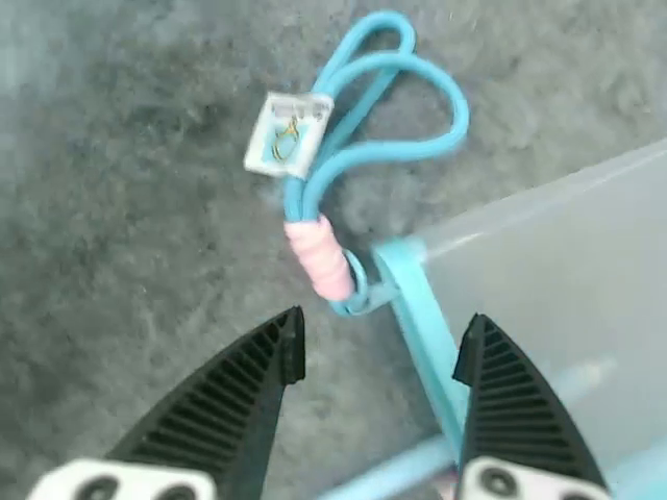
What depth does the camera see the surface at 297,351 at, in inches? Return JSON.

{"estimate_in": 4.9}

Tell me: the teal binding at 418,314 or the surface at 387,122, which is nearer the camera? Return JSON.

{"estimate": "teal binding at 418,314"}

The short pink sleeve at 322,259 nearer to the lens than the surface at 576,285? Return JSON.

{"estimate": true}

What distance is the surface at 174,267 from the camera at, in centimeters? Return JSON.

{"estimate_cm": 17.7}

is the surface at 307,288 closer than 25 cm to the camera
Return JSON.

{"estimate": true}

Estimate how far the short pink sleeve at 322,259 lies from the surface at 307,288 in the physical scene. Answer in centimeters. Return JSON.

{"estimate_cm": 2.4}

